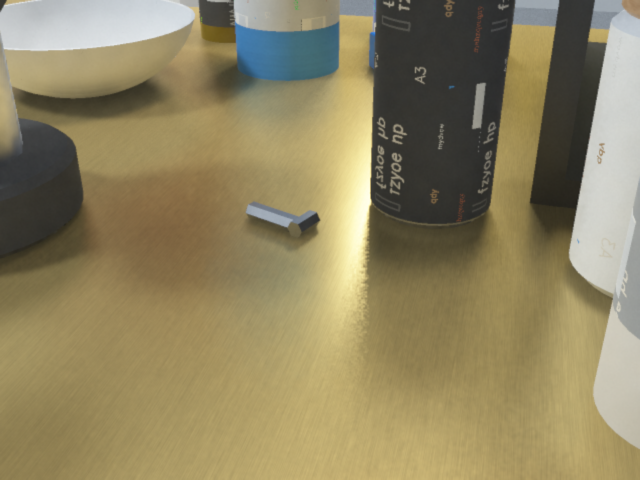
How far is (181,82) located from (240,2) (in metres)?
0.080

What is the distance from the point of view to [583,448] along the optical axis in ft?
0.847

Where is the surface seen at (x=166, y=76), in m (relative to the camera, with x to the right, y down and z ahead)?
(-0.128, -0.136, 0.632)

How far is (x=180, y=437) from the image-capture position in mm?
263

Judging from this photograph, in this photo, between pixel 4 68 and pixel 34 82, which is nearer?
pixel 4 68

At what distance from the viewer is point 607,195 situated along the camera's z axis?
31.9 cm

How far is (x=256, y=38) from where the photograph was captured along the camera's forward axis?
24.07 inches

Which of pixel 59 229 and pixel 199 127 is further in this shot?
pixel 199 127

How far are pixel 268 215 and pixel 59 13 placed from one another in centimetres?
38.3

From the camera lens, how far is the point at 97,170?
0.463 m

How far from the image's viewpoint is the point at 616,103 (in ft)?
0.998

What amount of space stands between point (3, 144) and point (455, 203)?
228 mm

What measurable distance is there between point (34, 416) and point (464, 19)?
0.242 meters

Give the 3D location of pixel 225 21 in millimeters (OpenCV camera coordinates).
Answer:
(-89, -206, 716)

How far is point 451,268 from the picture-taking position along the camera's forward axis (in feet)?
1.186

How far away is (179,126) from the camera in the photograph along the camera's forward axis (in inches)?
20.83

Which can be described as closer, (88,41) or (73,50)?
(73,50)
